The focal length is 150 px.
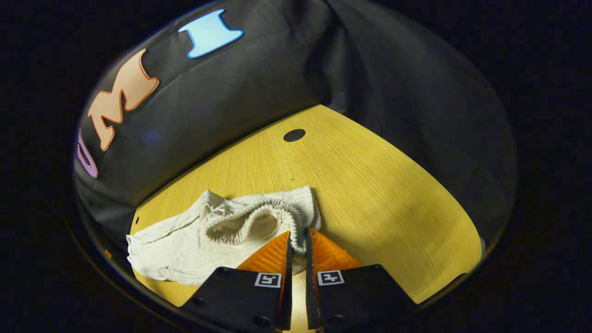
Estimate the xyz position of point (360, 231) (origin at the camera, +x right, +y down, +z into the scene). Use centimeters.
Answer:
(7.4, 8.0, 14.6)

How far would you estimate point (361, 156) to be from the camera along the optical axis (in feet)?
0.764

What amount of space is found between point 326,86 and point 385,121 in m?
0.273

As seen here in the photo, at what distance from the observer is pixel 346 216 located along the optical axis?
16.7 centimetres

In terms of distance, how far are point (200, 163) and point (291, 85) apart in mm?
396

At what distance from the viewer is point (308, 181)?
230 mm

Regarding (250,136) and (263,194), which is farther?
(250,136)

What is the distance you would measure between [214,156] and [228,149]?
57 millimetres

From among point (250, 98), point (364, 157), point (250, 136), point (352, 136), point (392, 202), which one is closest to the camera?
point (392, 202)

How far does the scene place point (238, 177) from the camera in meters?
0.295

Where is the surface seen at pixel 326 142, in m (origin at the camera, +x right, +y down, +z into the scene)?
(0.060, -0.065, 0.292)

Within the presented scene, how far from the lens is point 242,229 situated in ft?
0.519

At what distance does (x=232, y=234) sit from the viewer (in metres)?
0.157

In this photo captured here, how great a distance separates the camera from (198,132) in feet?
1.130

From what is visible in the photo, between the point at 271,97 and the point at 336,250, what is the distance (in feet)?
1.352

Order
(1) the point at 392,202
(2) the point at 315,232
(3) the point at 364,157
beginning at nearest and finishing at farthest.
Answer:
(2) the point at 315,232
(1) the point at 392,202
(3) the point at 364,157

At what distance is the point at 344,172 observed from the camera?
22.0 centimetres

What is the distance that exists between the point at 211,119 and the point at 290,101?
236 mm

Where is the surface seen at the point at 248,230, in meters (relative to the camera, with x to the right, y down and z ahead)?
(-0.056, 0.078, 0.150)

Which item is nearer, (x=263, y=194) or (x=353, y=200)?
(x=353, y=200)

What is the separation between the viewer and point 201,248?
0.547 ft

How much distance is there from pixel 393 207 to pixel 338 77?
449 millimetres
